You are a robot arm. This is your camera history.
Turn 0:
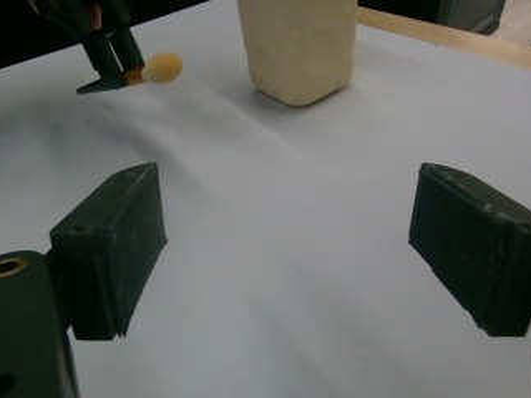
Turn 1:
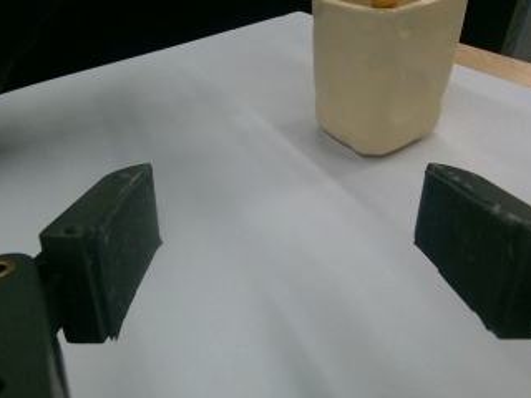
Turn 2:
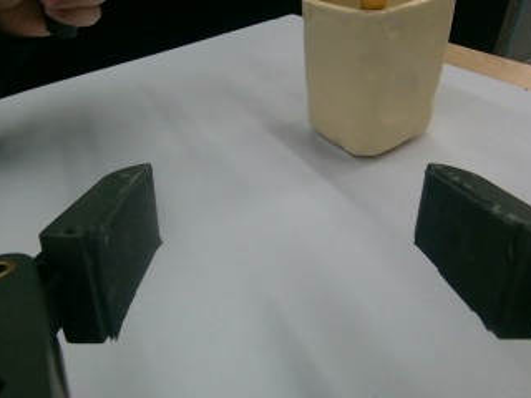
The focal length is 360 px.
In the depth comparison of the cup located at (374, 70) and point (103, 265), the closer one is point (103, 265).
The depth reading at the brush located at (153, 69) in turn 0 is 238 millimetres.
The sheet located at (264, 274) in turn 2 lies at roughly 215 millimetres from the camera.
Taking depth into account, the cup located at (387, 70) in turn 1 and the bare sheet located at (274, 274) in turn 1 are 148 millimetres apart.
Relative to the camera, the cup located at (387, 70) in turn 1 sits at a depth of 232 millimetres.
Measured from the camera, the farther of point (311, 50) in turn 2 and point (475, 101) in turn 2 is point (475, 101) in turn 2.
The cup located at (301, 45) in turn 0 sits 289 millimetres from the camera.
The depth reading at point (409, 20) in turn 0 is 506 millimetres.
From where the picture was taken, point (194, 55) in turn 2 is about 507 millimetres away.
